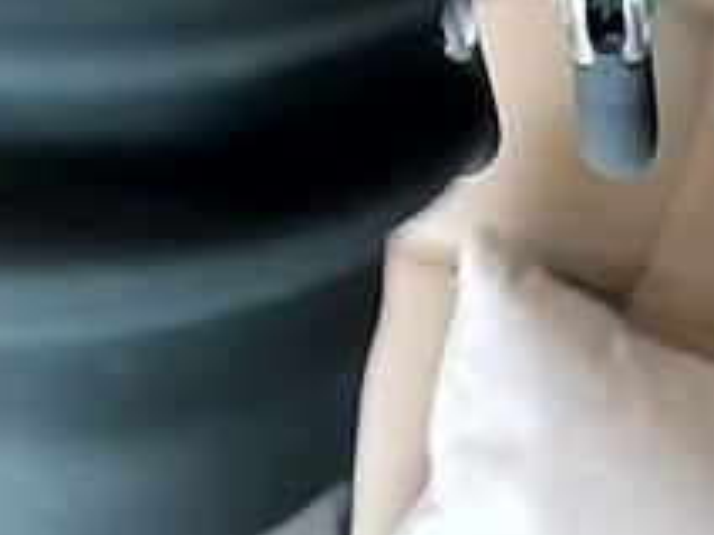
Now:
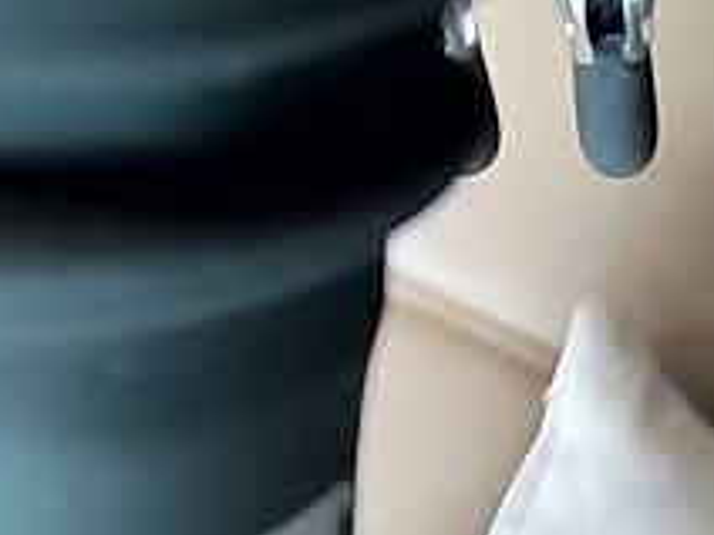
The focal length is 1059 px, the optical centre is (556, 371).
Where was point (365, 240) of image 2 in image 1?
on the gripper
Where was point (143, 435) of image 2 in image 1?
on the gripper
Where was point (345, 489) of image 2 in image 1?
on the gripper
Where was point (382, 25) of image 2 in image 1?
on the gripper
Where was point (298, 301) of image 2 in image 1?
on the gripper
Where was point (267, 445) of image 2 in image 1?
on the gripper
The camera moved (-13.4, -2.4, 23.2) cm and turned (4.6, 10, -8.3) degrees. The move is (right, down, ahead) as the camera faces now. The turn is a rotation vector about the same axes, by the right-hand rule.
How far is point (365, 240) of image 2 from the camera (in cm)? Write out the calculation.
Same point in image 1: it moves with the camera, so can't triangulate
Depth by eye ≈ 6.4 cm
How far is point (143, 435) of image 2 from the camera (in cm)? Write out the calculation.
Same point in image 1: it moves with the camera, so can't triangulate
Depth by eye ≈ 6.1 cm
